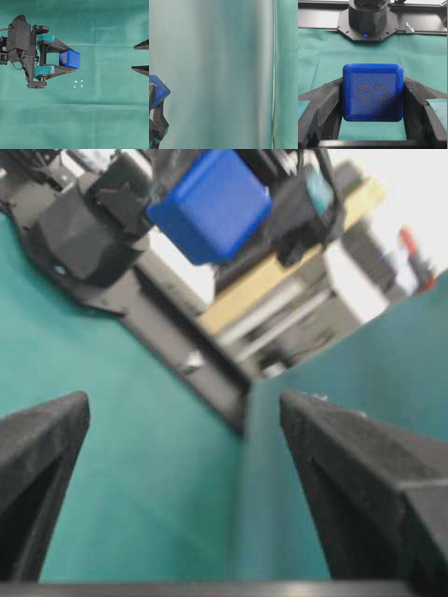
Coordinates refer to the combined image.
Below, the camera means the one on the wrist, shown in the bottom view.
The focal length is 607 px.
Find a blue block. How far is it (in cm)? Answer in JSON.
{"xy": [210, 204], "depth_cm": 27.6}
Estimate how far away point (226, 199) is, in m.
0.280
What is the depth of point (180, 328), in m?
0.870
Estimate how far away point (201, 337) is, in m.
0.892
